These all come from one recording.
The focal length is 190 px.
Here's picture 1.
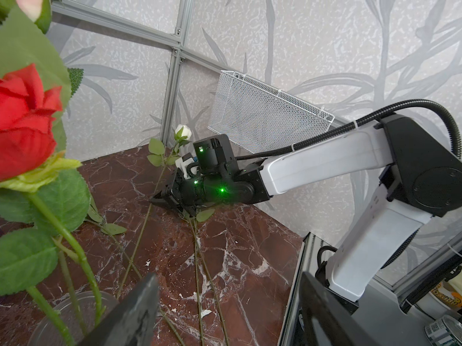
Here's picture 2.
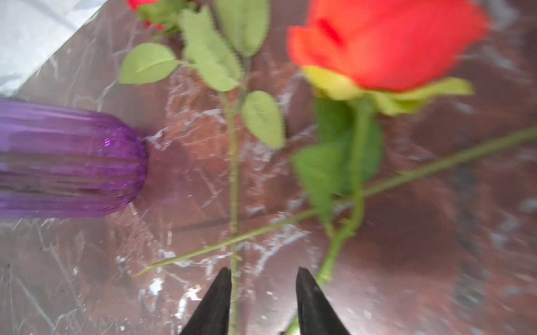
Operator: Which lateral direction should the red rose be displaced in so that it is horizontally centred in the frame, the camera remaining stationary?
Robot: Left
